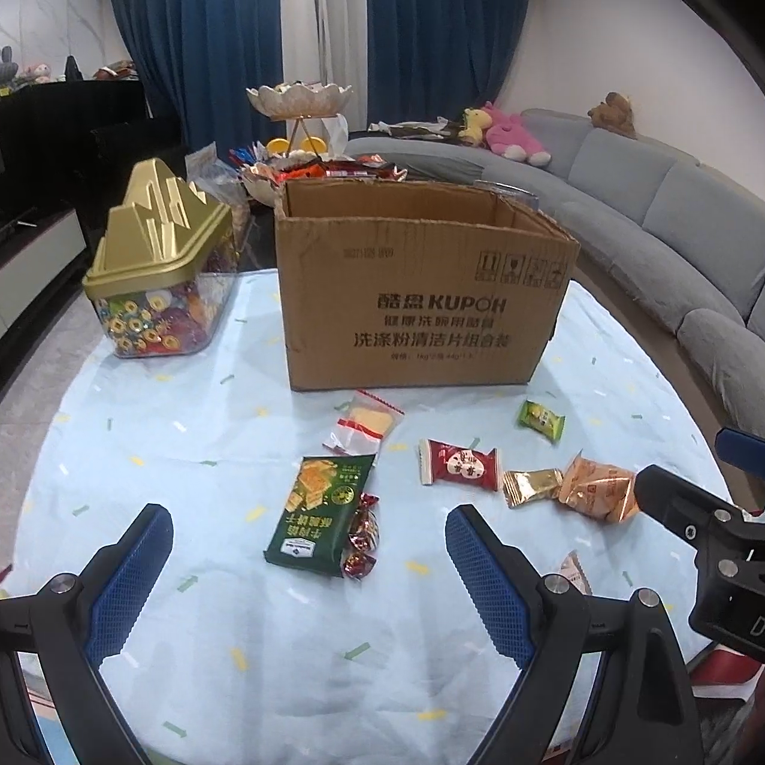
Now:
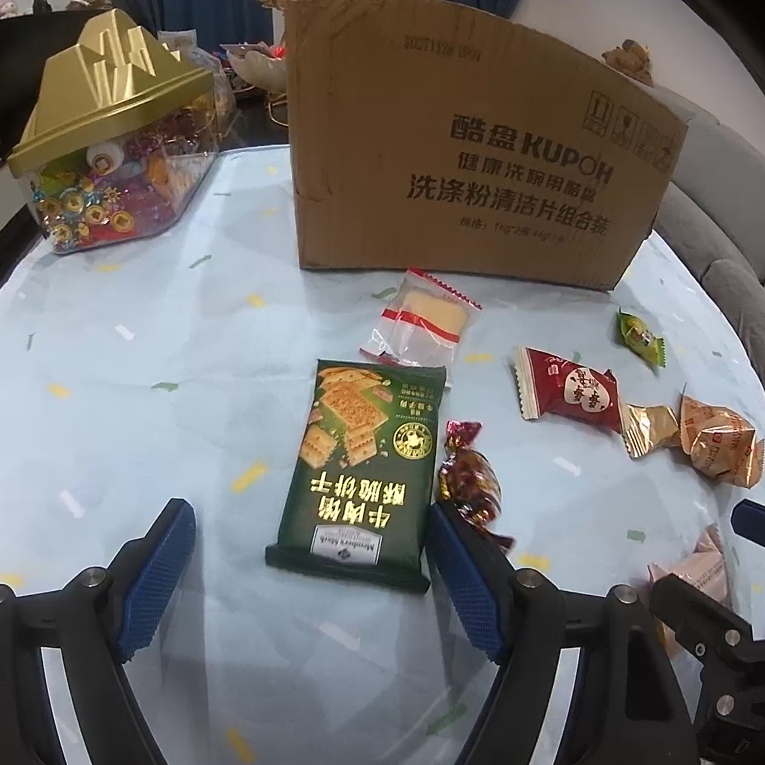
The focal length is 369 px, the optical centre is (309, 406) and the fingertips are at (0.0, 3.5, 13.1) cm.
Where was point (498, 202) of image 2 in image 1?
[416, 341]
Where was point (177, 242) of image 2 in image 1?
[210, 362]
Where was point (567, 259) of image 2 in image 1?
[479, 367]
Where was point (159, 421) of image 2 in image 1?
[205, 483]
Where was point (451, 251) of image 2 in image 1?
[390, 374]
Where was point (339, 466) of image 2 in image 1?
[301, 510]
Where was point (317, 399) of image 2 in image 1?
[297, 478]
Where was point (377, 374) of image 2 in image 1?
[331, 461]
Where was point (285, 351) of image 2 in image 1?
[278, 445]
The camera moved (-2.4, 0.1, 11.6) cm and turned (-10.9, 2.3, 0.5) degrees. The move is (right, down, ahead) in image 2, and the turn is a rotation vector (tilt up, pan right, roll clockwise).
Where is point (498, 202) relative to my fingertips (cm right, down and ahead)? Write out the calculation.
In image 1: (416, 341)
Lens distortion: too large to triangulate
Depth ≈ 14.8 cm
Right of the camera ≈ 9.6 cm
Down from the camera ≈ -10.3 cm
From the fingertips = (right, down, depth) − fingertips = (9.6, -10.3, 14.8) − (0.0, 3.5, 13.1) = (9.6, -13.8, 1.7) cm
Between the fingers? no
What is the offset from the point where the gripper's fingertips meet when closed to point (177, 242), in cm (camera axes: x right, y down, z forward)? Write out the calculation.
In image 1: (210, 362)
Lens distortion: too large to triangulate
Depth ≈ 21.7 cm
Right of the camera ≈ -8.8 cm
Down from the camera ≈ -10.9 cm
From the fingertips = (right, down, depth) − fingertips = (-8.8, -10.9, 21.7) − (0.0, 3.5, 13.1) = (-8.8, -14.4, 8.6) cm
Between the fingers? no
